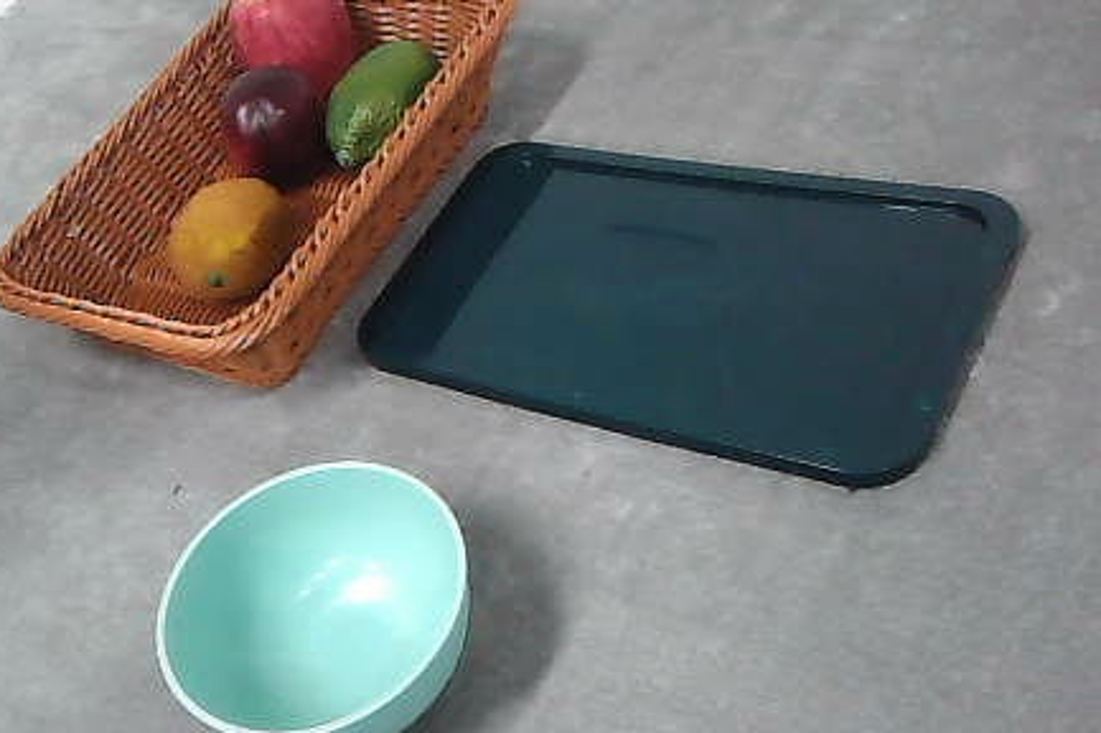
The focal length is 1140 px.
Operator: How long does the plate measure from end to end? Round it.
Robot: 0.27 m
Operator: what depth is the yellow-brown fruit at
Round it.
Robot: 0.56 m
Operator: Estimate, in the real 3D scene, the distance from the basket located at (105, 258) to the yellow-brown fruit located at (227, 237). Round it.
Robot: 0.11 m
